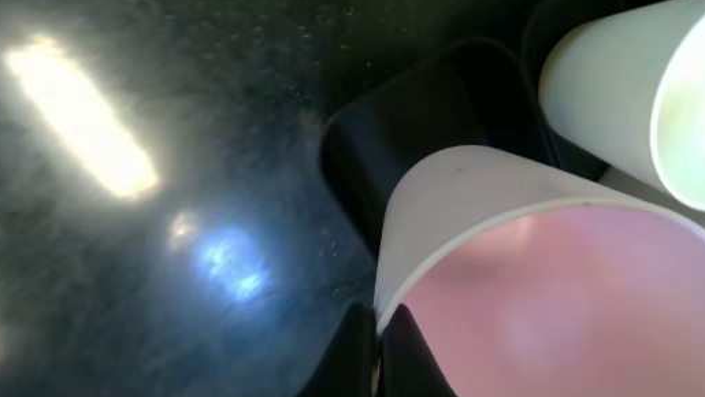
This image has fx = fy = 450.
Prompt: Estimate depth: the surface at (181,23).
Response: around 18.0 centimeters

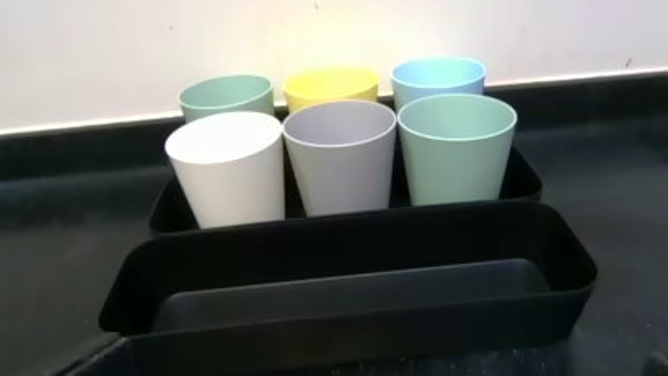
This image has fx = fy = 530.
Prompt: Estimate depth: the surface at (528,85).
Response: around 48.2 centimeters

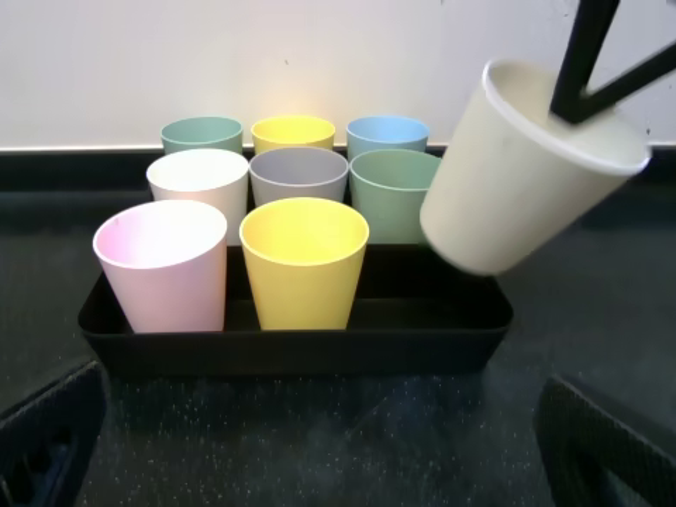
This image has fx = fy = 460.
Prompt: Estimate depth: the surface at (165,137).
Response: around 41.0 centimeters

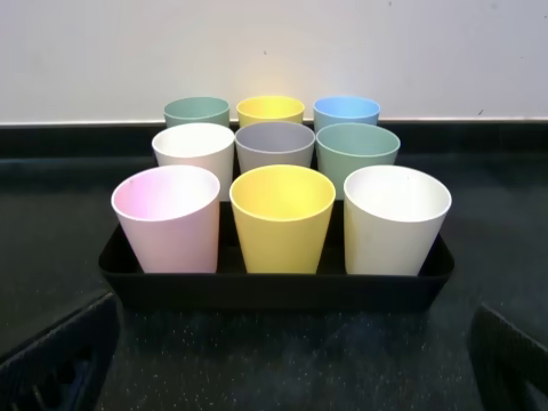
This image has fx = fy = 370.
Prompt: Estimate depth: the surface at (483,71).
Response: around 45.7 centimeters

